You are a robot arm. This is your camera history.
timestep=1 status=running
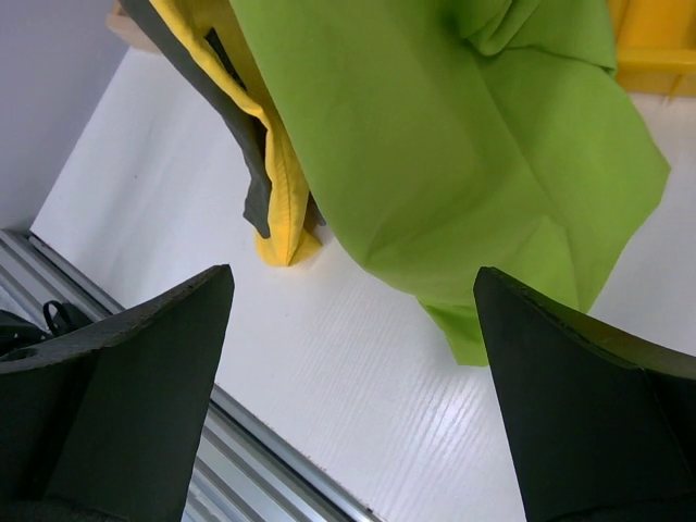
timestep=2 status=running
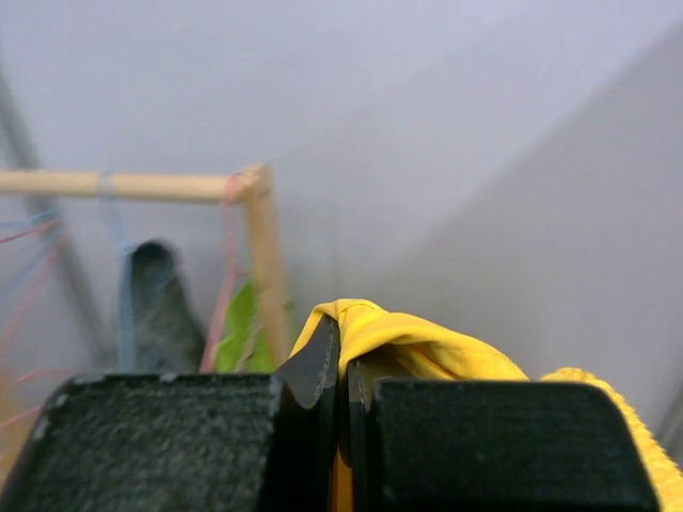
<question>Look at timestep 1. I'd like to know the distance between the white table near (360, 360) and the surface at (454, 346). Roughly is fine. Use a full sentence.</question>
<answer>The distance separating the white table near (360, 360) and the surface at (454, 346) is roughly 4 inches.</answer>
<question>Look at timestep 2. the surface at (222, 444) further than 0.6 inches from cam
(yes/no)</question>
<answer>yes</answer>
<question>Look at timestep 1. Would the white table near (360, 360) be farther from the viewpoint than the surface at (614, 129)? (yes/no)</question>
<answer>yes</answer>
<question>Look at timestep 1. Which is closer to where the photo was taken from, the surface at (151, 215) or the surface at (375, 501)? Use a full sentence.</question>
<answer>Of the surface at (375, 501) and the surface at (151, 215), the one nearer the lens is the surface at (375, 501).</answer>
